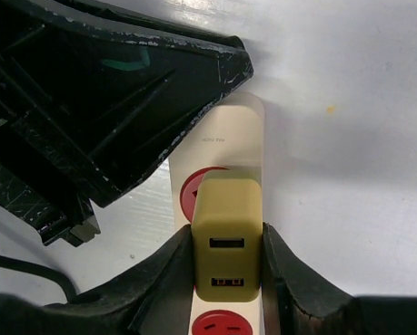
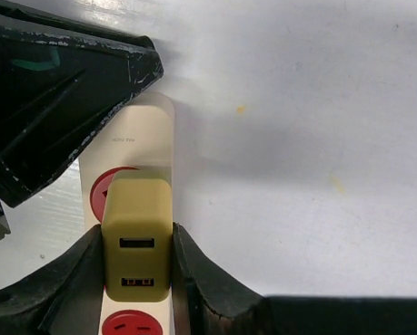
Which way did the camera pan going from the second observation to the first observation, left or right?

Left

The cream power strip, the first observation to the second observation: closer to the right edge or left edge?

Left edge

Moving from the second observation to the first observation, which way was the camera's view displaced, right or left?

Left

